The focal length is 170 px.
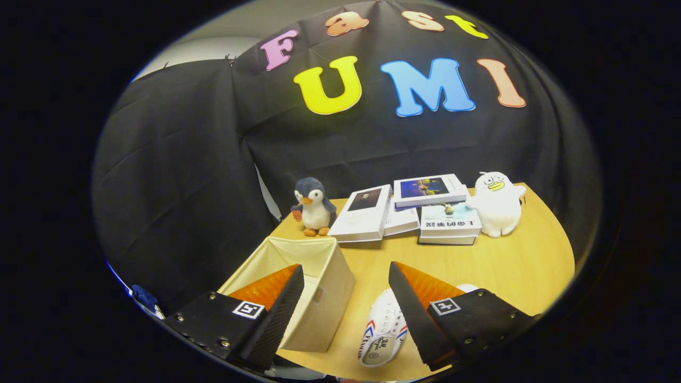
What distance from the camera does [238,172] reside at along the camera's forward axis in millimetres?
876

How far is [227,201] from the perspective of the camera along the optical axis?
82.9 cm

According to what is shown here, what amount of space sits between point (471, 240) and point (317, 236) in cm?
50.9

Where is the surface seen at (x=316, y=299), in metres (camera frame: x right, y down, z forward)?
(-0.043, 0.171, 0.215)

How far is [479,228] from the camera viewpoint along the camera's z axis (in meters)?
0.337

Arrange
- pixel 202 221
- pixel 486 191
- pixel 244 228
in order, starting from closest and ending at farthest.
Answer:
pixel 486 191
pixel 202 221
pixel 244 228

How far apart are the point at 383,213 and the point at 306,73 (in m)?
0.811

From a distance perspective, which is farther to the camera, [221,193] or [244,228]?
[244,228]

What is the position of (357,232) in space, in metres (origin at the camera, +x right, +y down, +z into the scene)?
(0.031, 0.102, 0.452)

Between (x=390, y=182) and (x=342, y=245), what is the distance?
43.7 cm

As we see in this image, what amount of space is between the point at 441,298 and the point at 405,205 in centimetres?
46.3

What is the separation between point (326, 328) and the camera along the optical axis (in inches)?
9.09

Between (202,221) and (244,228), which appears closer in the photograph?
(202,221)

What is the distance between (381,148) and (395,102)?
0.811 ft

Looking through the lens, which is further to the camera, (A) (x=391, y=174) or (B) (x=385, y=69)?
(A) (x=391, y=174)

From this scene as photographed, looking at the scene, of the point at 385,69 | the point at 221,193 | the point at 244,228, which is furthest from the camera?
the point at 244,228

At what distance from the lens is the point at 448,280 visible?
30.8 centimetres

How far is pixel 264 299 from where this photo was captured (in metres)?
0.081

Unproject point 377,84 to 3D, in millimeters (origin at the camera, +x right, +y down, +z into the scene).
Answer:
(134, -546, 576)

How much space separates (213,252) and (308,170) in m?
0.775

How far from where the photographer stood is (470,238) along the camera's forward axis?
0.362m

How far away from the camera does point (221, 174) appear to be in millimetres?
787

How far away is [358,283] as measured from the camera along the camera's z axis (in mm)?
389
